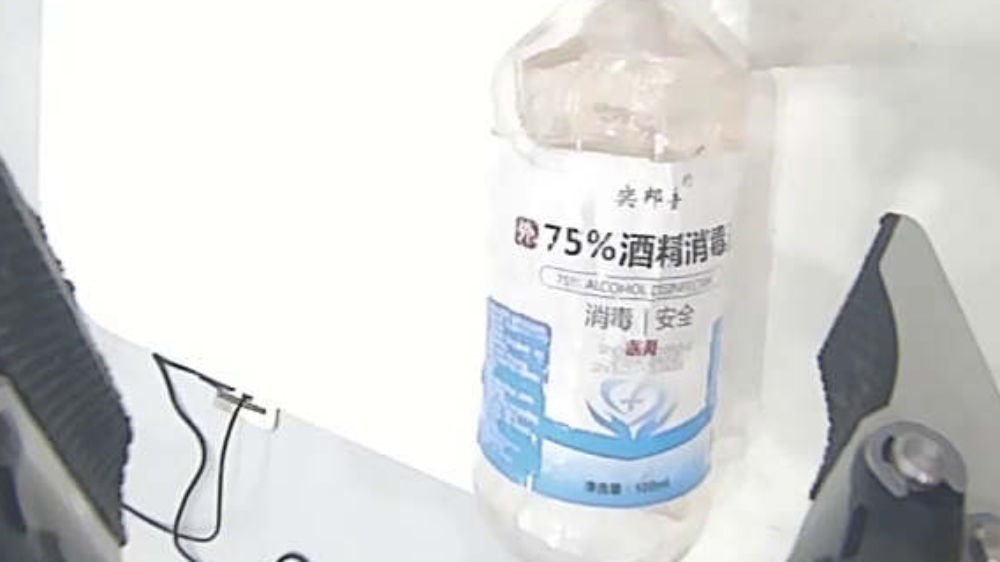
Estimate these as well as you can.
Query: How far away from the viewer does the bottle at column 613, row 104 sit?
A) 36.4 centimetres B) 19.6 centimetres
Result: B)
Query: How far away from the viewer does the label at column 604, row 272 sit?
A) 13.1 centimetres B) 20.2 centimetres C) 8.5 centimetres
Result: B)
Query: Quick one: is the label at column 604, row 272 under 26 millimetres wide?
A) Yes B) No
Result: B)
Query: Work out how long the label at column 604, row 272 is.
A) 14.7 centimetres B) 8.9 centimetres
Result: B)
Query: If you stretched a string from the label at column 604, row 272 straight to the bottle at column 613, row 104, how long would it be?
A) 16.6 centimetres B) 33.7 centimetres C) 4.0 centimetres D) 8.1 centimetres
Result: C)
